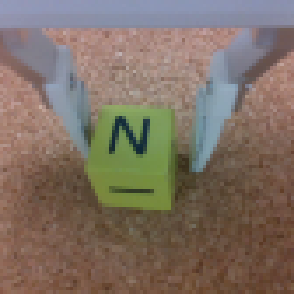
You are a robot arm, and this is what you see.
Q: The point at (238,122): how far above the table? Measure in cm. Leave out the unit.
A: 0.0
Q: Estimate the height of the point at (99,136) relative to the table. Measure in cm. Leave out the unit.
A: 3.4
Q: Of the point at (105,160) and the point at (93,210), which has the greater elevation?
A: point at (105,160)
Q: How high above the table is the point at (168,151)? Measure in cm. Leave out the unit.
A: 3.3
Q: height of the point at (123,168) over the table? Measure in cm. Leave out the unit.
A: 3.3
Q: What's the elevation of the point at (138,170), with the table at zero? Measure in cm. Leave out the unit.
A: 3.3
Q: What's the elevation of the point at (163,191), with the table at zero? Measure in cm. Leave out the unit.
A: 1.8
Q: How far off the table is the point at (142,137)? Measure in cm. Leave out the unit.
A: 3.4
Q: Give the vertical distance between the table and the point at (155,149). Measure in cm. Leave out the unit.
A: 3.3
